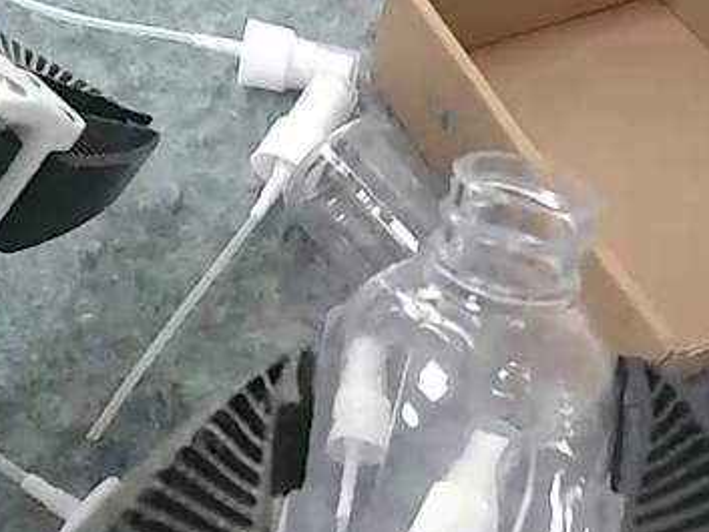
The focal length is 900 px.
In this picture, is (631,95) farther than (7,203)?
Yes

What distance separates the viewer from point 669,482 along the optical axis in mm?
101

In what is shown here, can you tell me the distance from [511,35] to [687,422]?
0.277m

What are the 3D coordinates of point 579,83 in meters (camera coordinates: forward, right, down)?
(0.353, 0.090, -0.074)

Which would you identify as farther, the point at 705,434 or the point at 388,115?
the point at 388,115

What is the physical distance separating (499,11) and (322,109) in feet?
0.281

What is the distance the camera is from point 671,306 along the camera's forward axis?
29.7cm

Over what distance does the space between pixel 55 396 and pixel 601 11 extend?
26.3 centimetres

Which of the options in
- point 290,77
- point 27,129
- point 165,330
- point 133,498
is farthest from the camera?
point 290,77

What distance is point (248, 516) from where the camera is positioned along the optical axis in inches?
3.91

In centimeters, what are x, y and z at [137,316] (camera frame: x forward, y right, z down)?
(28.5, -6.4, 1.5)

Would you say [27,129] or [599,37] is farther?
[599,37]

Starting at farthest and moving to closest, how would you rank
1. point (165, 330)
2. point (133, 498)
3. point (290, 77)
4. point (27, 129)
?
point (290, 77), point (165, 330), point (27, 129), point (133, 498)

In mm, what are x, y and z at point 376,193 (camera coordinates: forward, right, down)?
(298, 7, -24)

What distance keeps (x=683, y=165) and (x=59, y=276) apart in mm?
223

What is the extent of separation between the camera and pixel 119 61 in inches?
13.27

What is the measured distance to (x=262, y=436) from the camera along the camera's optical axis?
112 mm

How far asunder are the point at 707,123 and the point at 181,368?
222mm

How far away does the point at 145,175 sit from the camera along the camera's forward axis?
1.023 feet

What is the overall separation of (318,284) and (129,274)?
0.057 m

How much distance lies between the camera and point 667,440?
0.108 meters

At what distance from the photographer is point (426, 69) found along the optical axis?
0.300 meters

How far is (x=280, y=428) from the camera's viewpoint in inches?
4.56
